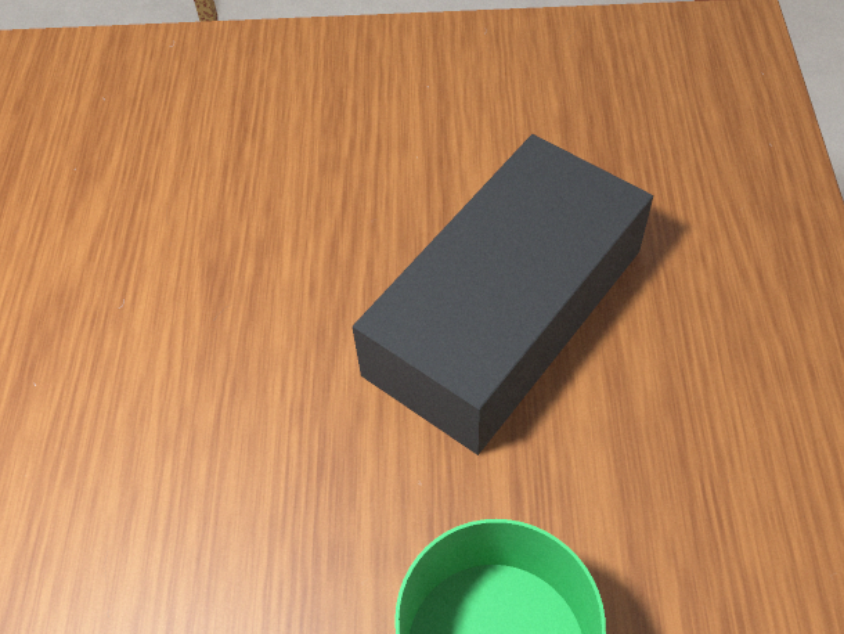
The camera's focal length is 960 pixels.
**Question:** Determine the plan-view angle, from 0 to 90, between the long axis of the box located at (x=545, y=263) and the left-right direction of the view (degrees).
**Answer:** 52

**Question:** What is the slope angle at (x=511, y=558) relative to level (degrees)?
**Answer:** 88

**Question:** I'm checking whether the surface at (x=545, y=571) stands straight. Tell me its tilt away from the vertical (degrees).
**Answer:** 2

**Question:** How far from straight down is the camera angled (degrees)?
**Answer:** 33

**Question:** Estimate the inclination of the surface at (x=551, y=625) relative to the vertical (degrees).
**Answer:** 90

